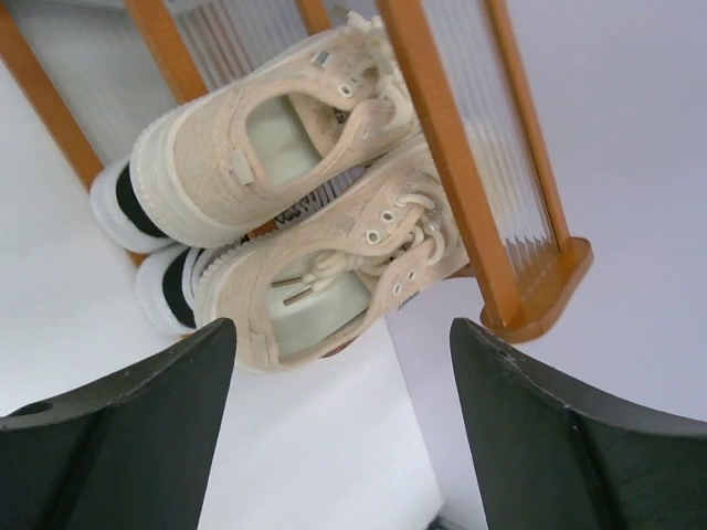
From the lens, the point at (x=544, y=233) is about 275 mm away.
The point at (x=134, y=96) has a depth from the camera of 379 mm.
Straight-line distance, the point at (x=413, y=464) to the point at (x=134, y=96): 571 mm.
The z-distance from the camera to the point at (x=413, y=464) is 621 mm.
In camera coordinates, the point at (x=442, y=363) has a depth of 544 mm.
